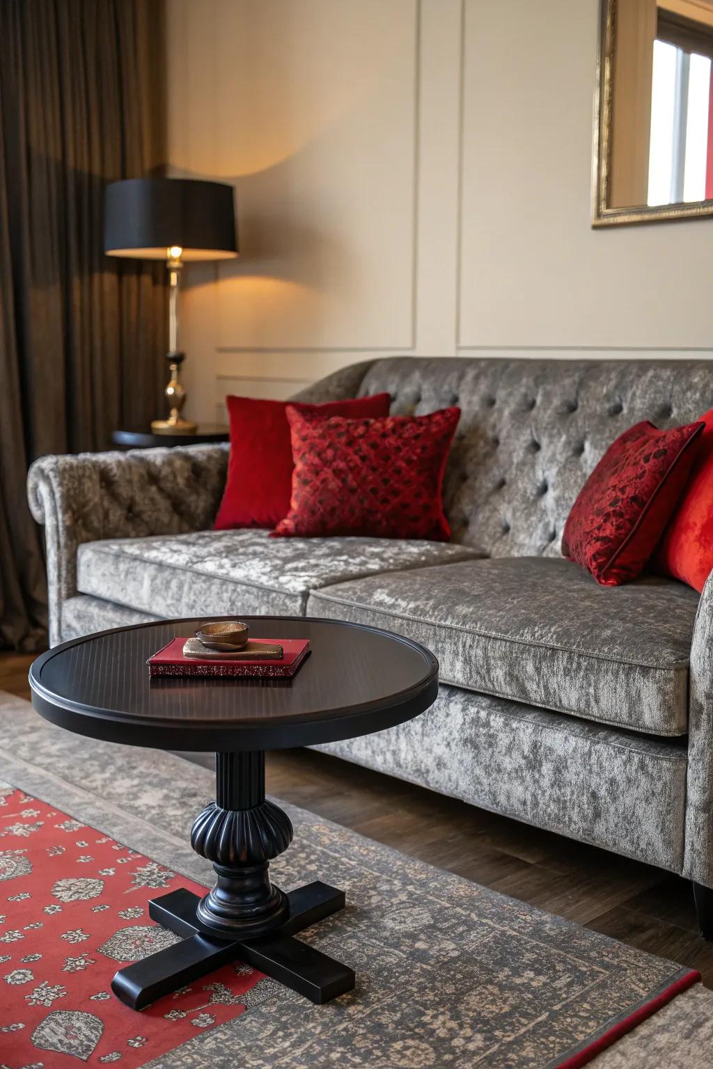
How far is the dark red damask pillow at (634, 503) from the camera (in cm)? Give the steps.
Opposite edges: (697, 421), (609, 586)
True size ≈ 39.3 cm
Size in the image = √((697 - 609)² + (586 - 421)²) = 187 px
Focal length ≈ 1110 px
Distance from the camera = focal length · true size / size in the image = 1110 · 39.3 / 187 = 233.3 cm
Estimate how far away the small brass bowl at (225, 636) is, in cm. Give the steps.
Opposite edges: (196, 636), (248, 636)
True size ≈ 7.9 cm
Size in the image = 248 - 196 = 52 px
Distance from the camera = focal length · true size / size in the image = 1110 · 7.9 / 52 = 168.6 cm
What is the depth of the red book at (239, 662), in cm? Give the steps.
Opposite edges: (149, 658), (305, 660)
True size ≈ 23.0 cm
Size in the image = √((305 - 149)² + (660 - 658)²) = 156 px
Distance from the camera = focal length · true size / size in the image = 1110 · 23.0 / 156 = 163.7 cm
